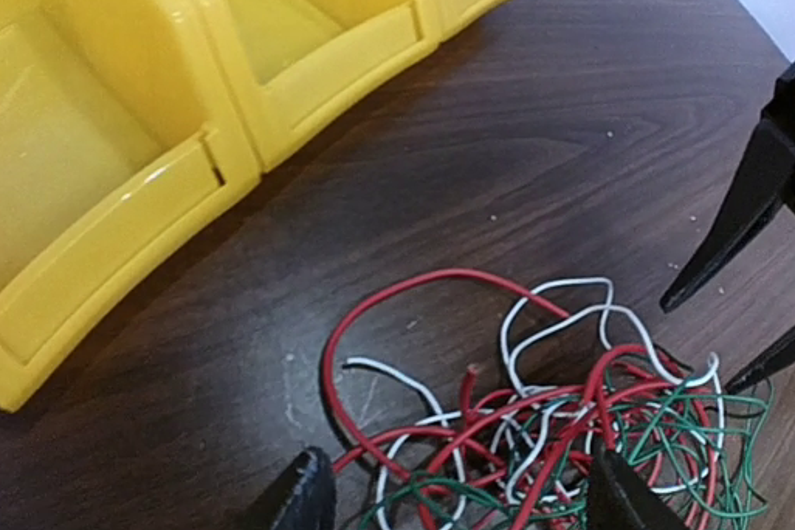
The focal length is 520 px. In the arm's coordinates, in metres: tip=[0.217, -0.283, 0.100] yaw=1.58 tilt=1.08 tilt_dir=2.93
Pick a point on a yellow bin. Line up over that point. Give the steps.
Yellow bin: pixel (98, 144)
Where the gripper would land: (362, 493)
Gap right in the image ≈ -0.129 m
Gap up in the image ≈ 0.113 m
Image right, in the arm's axes = (cos(yaw), sin(yaw)) = (cos(1.58), sin(1.58)) = (-0.009, 1.000)
Image up, in the arm's axes = (-sin(yaw), cos(yaw)) = (-1.000, -0.009)
Move = gap right × image right + gap up × image up = -0.129 × (-0.009, 1.000) + 0.113 × (-1.000, -0.009) = (-0.112, -0.130) m
Goal = tip + move = (0.217, -0.283) + (-0.112, -0.130) = (0.105, -0.413) m
Distance to move = √((-0.112)² + (-0.130)²) = 0.172 m
Lined up already (within 0.02 m)? 0.172 ≥ 0.02, so no
